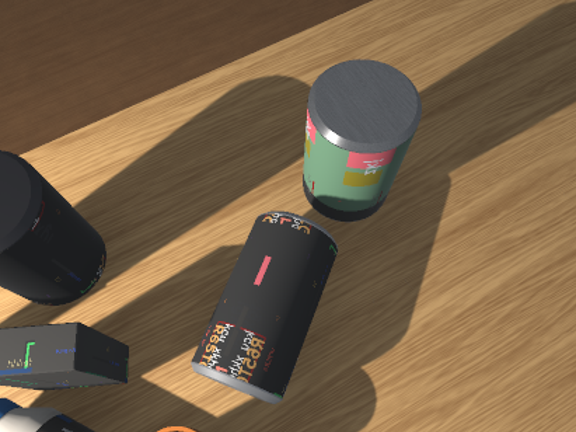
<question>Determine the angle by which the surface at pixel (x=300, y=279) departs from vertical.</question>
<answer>58 deg</answer>
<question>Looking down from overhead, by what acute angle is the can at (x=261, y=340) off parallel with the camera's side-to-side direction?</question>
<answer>69 deg</answer>
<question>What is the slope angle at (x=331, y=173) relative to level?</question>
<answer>90 deg</answer>
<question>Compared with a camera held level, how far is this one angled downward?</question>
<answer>64 deg</answer>
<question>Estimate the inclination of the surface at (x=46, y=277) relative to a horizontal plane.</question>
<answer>90 deg</answer>
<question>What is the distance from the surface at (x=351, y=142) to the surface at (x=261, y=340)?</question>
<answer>0.13m</answer>
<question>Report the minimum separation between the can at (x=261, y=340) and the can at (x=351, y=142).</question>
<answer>0.03m</answer>
